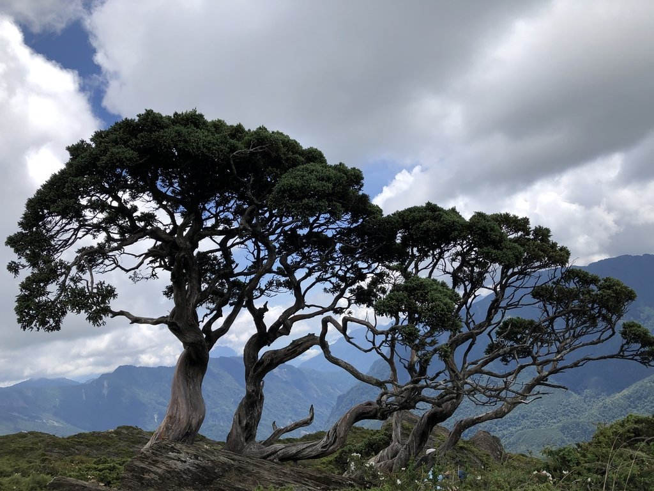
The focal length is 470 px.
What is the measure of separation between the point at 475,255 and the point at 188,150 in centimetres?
1455

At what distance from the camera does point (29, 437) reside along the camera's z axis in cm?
3559

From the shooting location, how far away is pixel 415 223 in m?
22.6

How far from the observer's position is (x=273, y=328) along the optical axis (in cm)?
2280

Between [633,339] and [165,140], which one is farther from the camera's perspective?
[633,339]

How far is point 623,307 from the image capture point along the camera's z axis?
2633 centimetres

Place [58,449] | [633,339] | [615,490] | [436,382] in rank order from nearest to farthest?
[615,490] < [436,382] < [633,339] < [58,449]

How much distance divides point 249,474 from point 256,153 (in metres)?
12.9

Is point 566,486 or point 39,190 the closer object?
point 566,486

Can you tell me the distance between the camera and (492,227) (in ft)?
73.2

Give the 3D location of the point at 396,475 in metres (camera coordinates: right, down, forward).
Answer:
(2.16, 7.18, 14.55)

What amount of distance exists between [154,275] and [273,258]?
7.11 meters

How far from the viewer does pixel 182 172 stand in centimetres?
2030

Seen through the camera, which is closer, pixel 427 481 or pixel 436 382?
pixel 427 481

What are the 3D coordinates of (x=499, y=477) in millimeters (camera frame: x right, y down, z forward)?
(3191, 4288, 8617)

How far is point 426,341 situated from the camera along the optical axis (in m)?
18.7

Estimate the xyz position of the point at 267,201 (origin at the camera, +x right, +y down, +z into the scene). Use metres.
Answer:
(-2.53, -1.88, 20.00)

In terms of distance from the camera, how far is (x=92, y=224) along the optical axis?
67.3 feet

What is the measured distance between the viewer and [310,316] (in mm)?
23391

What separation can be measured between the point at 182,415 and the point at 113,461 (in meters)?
8.03

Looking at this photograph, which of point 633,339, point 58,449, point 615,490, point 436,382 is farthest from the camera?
point 58,449

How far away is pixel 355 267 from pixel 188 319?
9055 mm

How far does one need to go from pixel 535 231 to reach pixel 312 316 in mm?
13268
